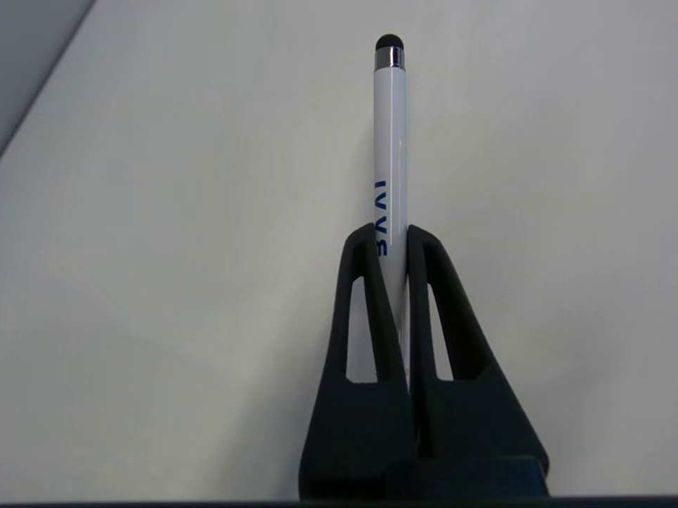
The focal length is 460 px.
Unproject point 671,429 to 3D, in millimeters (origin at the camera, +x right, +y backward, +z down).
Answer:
(114, -148, 60)

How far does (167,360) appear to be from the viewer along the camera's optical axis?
0.161 meters

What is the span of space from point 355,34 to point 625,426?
0.557 feet

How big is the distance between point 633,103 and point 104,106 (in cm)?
19.5

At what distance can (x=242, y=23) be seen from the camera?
0.174m

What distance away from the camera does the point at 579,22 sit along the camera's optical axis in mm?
167

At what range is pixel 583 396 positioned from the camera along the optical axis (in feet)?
0.496

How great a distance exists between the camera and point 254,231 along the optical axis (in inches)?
6.48

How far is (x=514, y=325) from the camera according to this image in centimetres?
15.5

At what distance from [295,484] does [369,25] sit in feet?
0.548

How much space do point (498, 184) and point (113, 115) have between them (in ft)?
0.472

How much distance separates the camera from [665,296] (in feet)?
0.503

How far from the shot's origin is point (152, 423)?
15.9 cm

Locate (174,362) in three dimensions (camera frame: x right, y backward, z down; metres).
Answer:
(-0.057, -0.161, 0.038)

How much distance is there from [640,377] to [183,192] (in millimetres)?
174

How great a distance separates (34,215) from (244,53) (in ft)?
0.317

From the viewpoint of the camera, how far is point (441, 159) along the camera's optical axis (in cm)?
16.4

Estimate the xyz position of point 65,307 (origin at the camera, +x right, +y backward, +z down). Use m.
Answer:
(-0.097, -0.165, 0.019)
